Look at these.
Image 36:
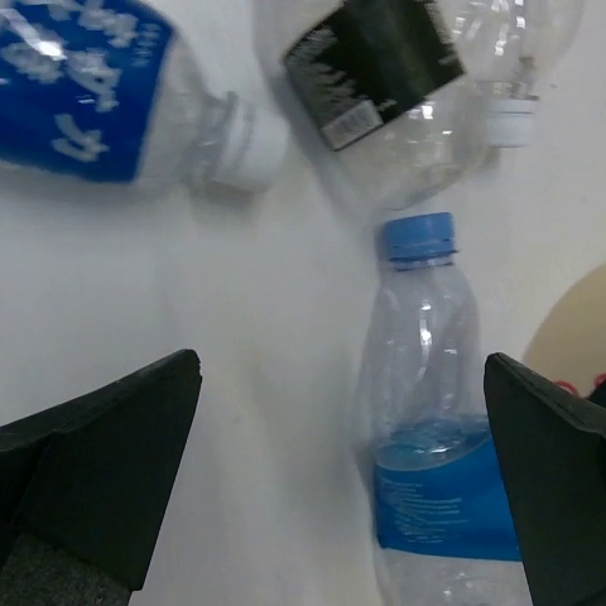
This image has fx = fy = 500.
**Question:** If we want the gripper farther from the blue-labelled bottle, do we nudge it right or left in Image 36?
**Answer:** left

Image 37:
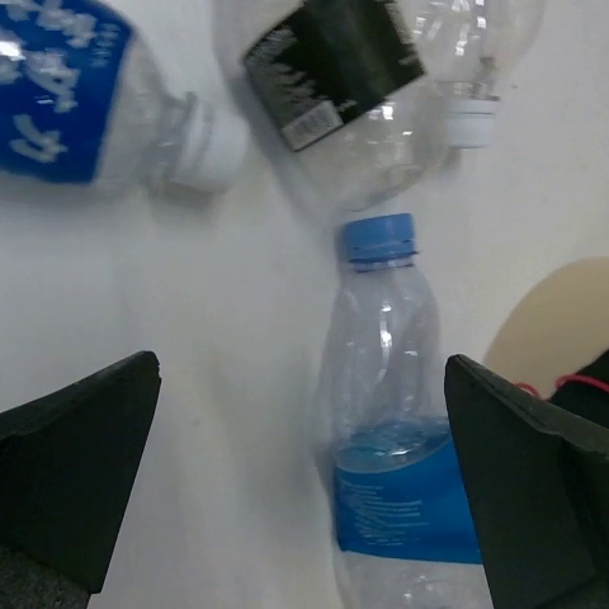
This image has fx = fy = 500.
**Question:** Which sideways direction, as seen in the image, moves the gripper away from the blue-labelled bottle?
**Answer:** left

